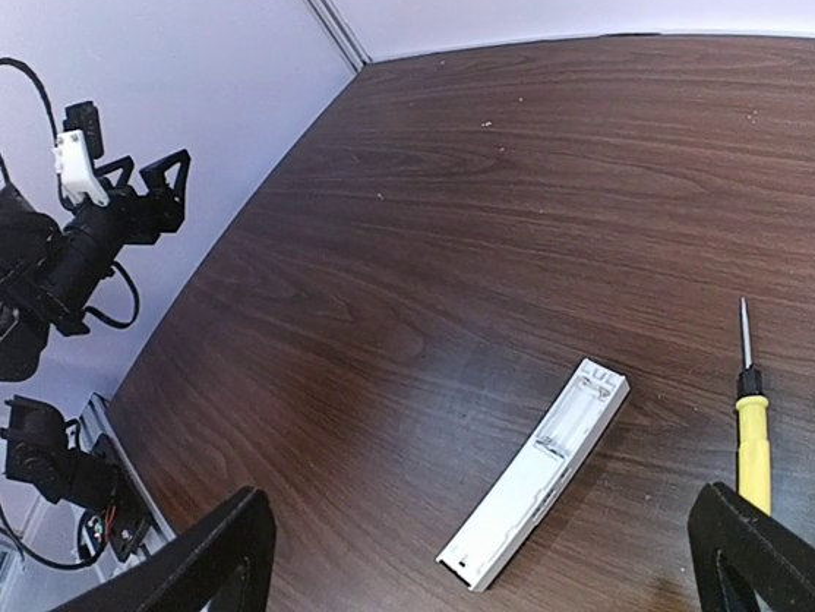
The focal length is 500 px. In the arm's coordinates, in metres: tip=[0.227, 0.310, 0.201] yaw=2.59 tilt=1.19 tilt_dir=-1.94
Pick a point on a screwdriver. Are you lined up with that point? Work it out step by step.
Screwdriver: pixel (752, 403)
Spot straight below the gripper: (635, 575)
Offset right in the image ≈ 0.081 m
Offset up in the image ≈ 0.077 m
Image right, in the arm's axes = (cos(yaw), sin(yaw)) = (cos(2.59), sin(2.59)) = (-0.852, 0.524)
Image up, in the arm's axes = (-sin(yaw), cos(yaw)) = (-0.524, -0.852)
Move = offset right * image right + offset up * image up = 0.081 * (-0.852, 0.524) + 0.077 * (-0.524, -0.852) = (-0.109, -0.023) m
Target = tip + move = (0.227, 0.310) + (-0.109, -0.023) = (0.118, 0.287) m
Length of the move = sqrt((-0.109)^2 + (-0.023)^2) = 0.111 m
Lined up (within 0.02 m)? 0.111 >= 0.02, so no
